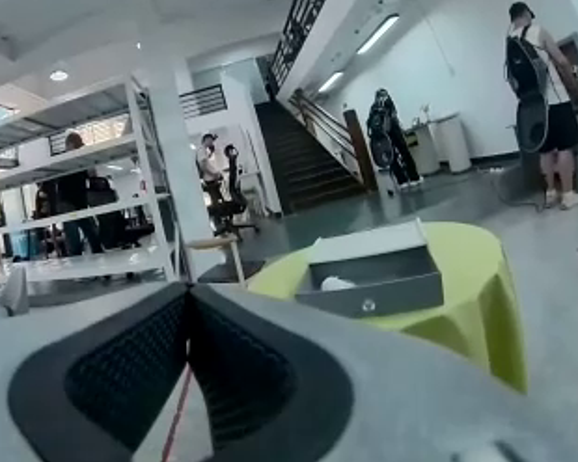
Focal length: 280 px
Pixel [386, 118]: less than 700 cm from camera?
yes
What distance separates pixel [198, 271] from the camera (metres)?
2.243 m
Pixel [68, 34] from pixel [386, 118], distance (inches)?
150.4 in
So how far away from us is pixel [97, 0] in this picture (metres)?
1.510 m
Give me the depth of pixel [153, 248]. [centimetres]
207.5 cm
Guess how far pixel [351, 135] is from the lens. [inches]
168.0 in
